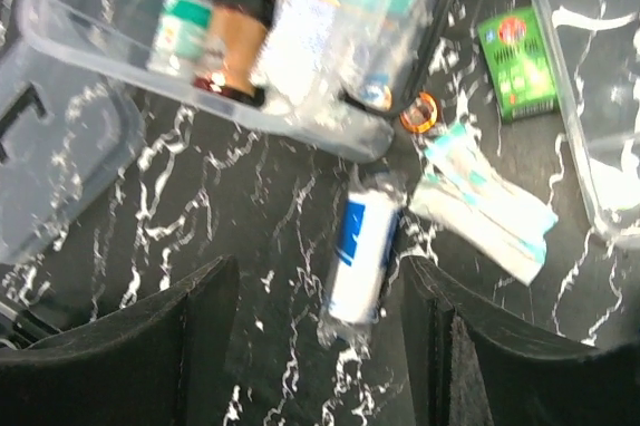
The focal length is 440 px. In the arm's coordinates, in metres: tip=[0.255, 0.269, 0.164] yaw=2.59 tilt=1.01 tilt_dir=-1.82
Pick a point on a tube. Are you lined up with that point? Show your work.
Tube: at (361, 250)
Going straight down, the gripper lands at: (420, 251)
Error right in the image ≈ -0.028 m
Error up in the image ≈ 0.002 m
Image right, in the arm's axes = (cos(yaw), sin(yaw)) = (cos(2.59), sin(2.59)) = (-0.852, 0.524)
Image up, in the arm's axes = (-sin(yaw), cos(yaw)) = (-0.524, -0.852)
Move = error right · image right + error up · image up = -0.028 · (-0.852, 0.524) + 0.002 · (-0.524, -0.852) = (0.023, -0.016) m
New position = tip + move = (0.255, 0.269) + (0.023, -0.016) = (0.278, 0.253) m
Distance to move = √(0.023² + (-0.016)²) = 0.028 m
Lined up (within 0.02 m)? 0.028 ≥ 0.02, so no
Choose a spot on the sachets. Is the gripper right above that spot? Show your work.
Sachets: at (486, 210)
Going straight down, the gripper lands at: (420, 251)
Error right in the image ≈ 0.043 m
Error up in the image ≈ 0.026 m
Image right, in the arm's axes = (cos(yaw), sin(yaw)) = (cos(2.59), sin(2.59)) = (-0.852, 0.524)
Image up, in the arm's axes = (-sin(yaw), cos(yaw)) = (-0.524, -0.852)
Move = error right · image right + error up · image up = 0.043 · (-0.852, 0.524) + 0.026 · (-0.524, -0.852) = (-0.050, 0.000) m
New position = tip + move = (0.255, 0.269) + (-0.050, 0.000) = (0.205, 0.269) m
Distance to move = √((-0.050)² + 0.000²) = 0.050 m
Lined up (within 0.02 m)? 0.050 ≥ 0.02, so no
